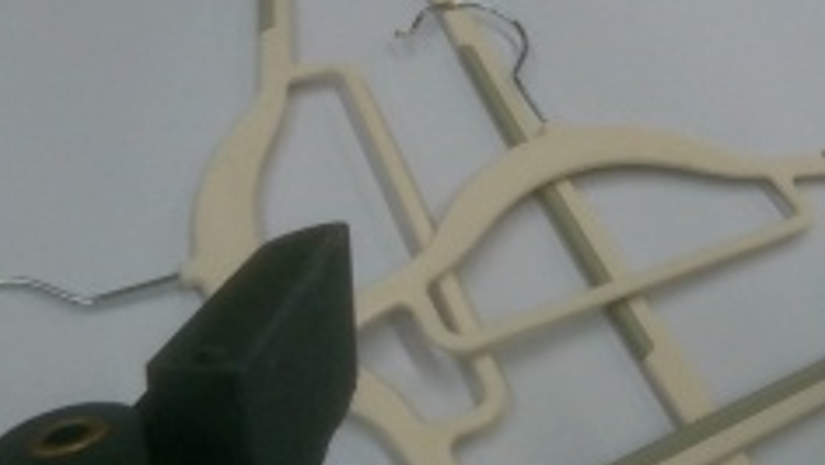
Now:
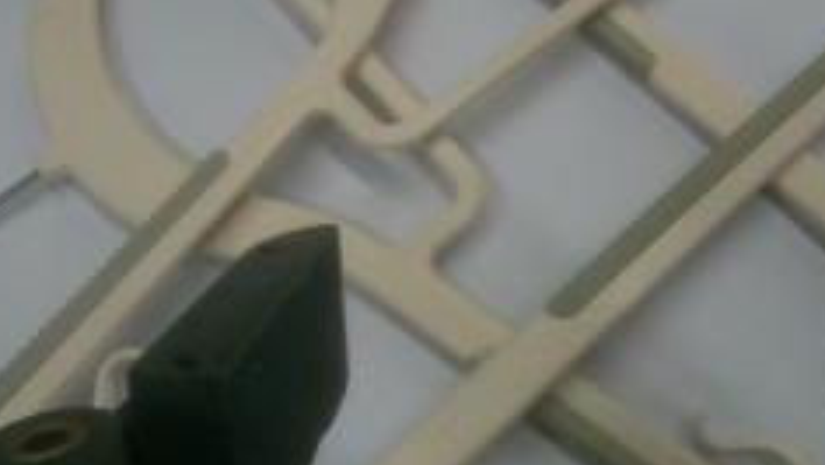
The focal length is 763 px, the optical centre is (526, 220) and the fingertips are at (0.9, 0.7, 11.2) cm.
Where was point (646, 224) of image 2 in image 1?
out of view
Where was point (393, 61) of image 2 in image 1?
[466, 286]
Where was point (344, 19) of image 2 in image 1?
[441, 243]
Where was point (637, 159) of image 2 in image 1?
[620, 418]
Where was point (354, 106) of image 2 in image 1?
[430, 310]
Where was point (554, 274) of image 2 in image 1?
out of view
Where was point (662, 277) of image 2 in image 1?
out of view
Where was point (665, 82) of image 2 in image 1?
[656, 366]
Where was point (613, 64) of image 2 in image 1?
[622, 341]
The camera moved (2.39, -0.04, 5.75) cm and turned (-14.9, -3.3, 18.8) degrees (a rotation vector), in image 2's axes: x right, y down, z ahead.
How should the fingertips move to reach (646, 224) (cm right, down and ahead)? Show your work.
Match in image 1: out of view, so can't triangulate
Estimated depth ~ 16.2 cm
Right of the camera = (x - centre x) * depth / focal length = (646 - 526) * 16.2 / 763 = 2.5 cm
Down from the camera = (y - centre y) * depth / focal length = (224 - 220) * 16.2 / 763 = 0.1 cm
Offset = (right, down, depth) - fingertips = (2.5, 0.1, 16.2) - (0.9, 0.7, 11.2) = (1.6, -0.6, 5.0) cm
Would closing now pinch that exact spot? no
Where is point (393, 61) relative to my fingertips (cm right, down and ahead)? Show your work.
Match in image 1: (466, 286)
Lens distortion: small
Corrected for the turn = (466, 286) rotated by (14.9, 3.3, -18.8) degrees = (501, 99)
Disparity in x = 501 - 393 = 108 px
Pixels from centre = 501 - 526 = -25 px
Depth = (focal length * move right - pixels from centre * move ahead) / disparity = (763 * 2.39 - (-25) * 5.75) / 108 = (1823.57 - (-143.75)) / 108 = 1967.32 / 108 = 18.2 cm
Right of the camera = (x - centre x) * depth / focal length = (393 - 526) * 18.2 / 763 = -3.2 cm
Down from the camera = (y - centre y) * depth / focal length = (61 - 220) * 18.2 / 763 = -3.8 cm
Offset = (right, down, depth) - fingertips = (-3.2, -3.8, 18.2) - (0.9, 0.7, 11.2) = (-4.1, -4.5, 7.0) cm
Would closing now pinch that exact spot? no
